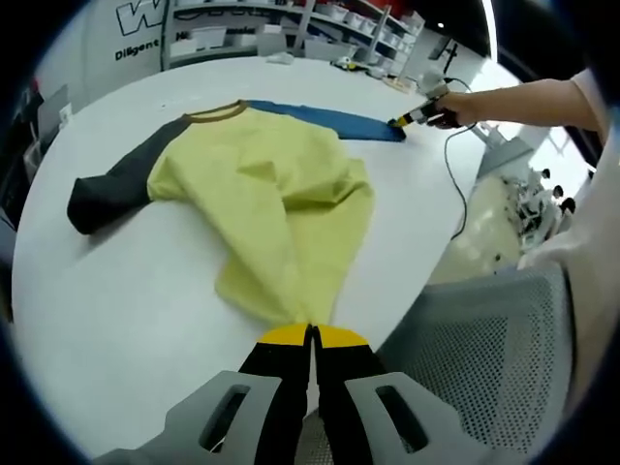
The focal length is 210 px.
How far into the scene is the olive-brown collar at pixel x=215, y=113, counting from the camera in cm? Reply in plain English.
The depth is 31.0 cm.

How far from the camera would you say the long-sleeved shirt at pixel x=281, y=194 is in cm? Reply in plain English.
About 21.5 cm.

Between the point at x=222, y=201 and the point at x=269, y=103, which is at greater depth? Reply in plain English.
the point at x=269, y=103

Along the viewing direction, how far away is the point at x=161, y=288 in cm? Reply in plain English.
The depth is 14.1 cm.

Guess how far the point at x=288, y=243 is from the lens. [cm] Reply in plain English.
17.8 cm.

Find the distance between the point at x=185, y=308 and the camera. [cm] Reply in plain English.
I'd say 14.0 cm.

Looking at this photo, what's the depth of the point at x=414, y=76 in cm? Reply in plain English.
It's about 336.2 cm away.

